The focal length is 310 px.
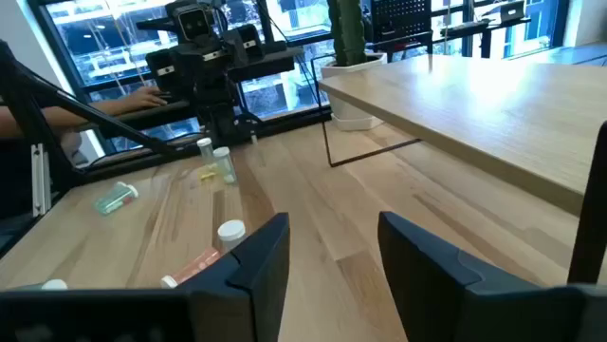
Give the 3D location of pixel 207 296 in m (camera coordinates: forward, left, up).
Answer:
(0.039, 0.013, -0.016)

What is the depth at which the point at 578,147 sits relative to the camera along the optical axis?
159 millimetres

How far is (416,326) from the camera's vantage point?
0.257 feet

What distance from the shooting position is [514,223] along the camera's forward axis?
0.326 metres

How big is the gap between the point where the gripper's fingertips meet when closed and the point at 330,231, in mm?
269

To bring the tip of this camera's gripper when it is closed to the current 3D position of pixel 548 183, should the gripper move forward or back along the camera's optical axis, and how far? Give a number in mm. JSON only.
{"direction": "forward", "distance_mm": 29}

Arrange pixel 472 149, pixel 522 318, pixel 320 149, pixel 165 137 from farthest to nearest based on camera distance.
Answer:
pixel 165 137 > pixel 320 149 > pixel 472 149 > pixel 522 318

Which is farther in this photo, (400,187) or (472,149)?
(400,187)

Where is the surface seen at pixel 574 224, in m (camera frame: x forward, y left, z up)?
(0.309, -0.269, -0.054)

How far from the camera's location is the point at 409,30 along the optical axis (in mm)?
2315

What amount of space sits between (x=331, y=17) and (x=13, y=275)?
65.2 centimetres

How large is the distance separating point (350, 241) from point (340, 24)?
42.9 centimetres

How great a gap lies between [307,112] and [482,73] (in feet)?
1.688

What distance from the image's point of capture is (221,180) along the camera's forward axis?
1.854ft

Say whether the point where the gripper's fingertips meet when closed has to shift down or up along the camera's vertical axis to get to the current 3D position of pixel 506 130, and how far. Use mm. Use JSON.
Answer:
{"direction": "up", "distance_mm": 44}

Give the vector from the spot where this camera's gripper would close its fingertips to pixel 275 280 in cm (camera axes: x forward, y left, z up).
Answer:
(-3.1, 1.9, -0.9)

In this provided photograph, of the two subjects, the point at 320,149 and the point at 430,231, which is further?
the point at 320,149

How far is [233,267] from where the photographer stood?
66mm

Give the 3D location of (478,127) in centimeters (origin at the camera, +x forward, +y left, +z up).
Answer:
(20.3, -11.2, 2.9)

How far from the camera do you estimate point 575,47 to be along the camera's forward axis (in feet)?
12.999

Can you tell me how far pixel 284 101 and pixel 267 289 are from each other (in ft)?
9.873

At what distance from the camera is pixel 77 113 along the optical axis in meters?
0.628

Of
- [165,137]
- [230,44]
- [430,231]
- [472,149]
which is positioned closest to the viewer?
[472,149]

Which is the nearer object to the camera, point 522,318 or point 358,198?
point 522,318

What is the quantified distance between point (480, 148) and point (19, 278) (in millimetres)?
552

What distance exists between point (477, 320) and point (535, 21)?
4.772m

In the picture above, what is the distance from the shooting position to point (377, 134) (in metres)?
0.627
